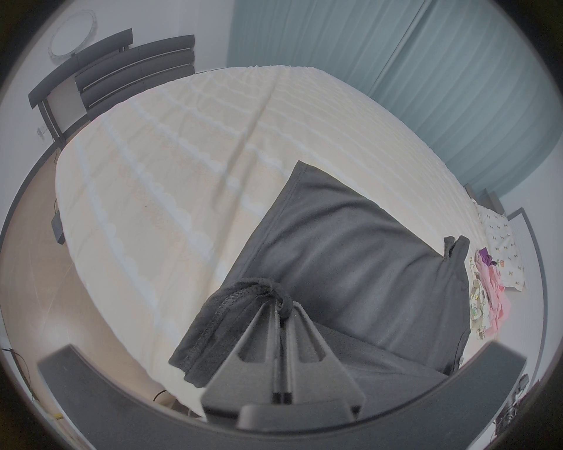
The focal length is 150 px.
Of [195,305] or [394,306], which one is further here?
[394,306]

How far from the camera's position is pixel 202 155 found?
192 mm

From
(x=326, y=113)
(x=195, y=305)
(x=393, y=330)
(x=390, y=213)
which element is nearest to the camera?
(x=195, y=305)

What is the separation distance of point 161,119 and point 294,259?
1.125 feet

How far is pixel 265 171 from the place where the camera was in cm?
20.5

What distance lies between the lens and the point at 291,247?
163 millimetres

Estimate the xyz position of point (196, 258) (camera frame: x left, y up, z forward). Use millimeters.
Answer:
(81, -32, 135)

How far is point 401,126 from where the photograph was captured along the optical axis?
648 mm

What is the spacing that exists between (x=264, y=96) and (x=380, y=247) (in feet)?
1.389

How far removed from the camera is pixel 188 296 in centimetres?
11.9

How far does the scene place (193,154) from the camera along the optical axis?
19.0cm

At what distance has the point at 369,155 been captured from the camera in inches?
12.28

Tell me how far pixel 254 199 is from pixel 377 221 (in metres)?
0.184

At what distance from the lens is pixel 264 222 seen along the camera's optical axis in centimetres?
17.1

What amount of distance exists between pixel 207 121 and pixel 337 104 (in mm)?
459

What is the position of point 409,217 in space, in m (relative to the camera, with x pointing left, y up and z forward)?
(-0.268, 0.016, 0.258)

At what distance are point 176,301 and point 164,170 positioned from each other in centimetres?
16.4

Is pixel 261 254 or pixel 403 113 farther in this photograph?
pixel 403 113

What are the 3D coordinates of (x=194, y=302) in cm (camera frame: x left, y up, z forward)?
(7.9, -7.0, 11.9)

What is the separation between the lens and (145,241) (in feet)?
0.420

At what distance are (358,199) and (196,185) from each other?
223 millimetres

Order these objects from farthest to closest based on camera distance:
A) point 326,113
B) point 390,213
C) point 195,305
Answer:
point 326,113 > point 390,213 > point 195,305

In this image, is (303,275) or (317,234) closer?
(303,275)
